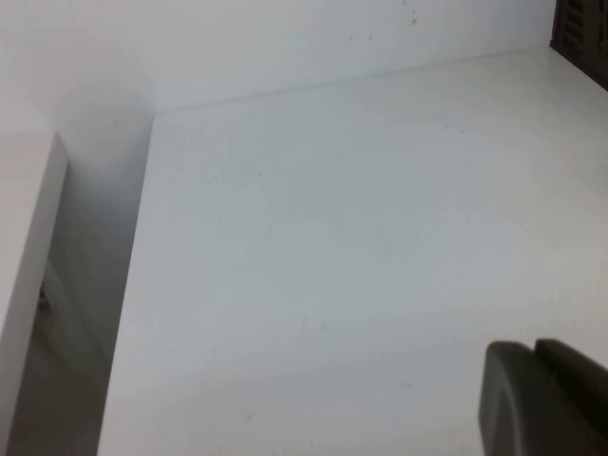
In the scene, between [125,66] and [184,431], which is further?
[125,66]

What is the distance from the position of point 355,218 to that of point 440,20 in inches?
9.66

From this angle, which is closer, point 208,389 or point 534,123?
point 208,389

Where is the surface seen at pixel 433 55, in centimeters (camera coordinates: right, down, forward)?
(12.7, -17.2, 54.9)

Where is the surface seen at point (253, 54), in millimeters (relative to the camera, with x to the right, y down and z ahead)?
(-42, -162, 514)

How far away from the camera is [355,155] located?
454 mm

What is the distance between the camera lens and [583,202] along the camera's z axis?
14.77 inches

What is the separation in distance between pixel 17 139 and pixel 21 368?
250 millimetres

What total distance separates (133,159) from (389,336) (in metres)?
0.344

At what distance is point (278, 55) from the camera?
20.44 inches

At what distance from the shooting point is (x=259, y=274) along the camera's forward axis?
1.196ft

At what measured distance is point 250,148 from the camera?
0.480 m

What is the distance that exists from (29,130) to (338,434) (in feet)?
1.324

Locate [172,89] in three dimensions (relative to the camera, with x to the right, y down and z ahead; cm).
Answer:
(-11.5, -13.2, 52.0)

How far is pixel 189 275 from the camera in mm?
371

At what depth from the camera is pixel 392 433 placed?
270 millimetres

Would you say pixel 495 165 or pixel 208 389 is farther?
pixel 495 165

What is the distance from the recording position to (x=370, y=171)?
1.428 ft

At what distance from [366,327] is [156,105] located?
31.6 cm

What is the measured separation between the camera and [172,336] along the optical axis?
33.4 cm

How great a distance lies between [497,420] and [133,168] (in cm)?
50.9
